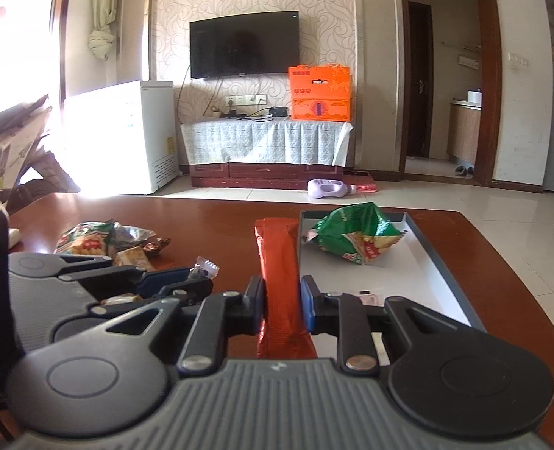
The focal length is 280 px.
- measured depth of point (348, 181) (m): 2.09
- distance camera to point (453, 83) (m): 2.92
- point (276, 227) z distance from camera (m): 0.15
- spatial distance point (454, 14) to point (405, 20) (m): 1.93
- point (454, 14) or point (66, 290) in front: point (66, 290)
